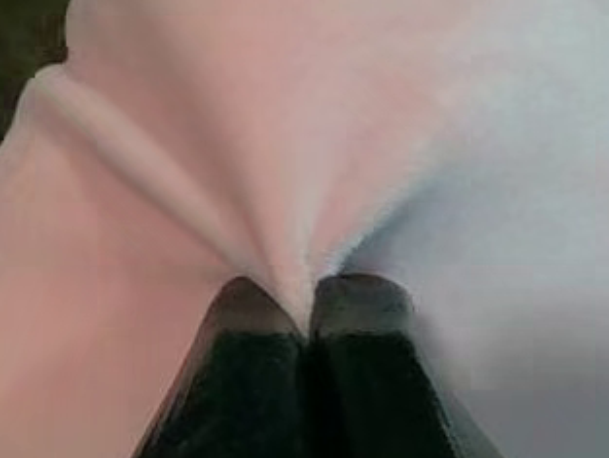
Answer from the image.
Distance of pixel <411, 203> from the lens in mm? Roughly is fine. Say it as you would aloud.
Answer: One hundred four millimetres
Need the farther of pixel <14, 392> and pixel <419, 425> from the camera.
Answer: Pixel <14, 392>
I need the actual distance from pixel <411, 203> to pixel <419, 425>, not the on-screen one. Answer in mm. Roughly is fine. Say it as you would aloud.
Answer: Forty-three millimetres
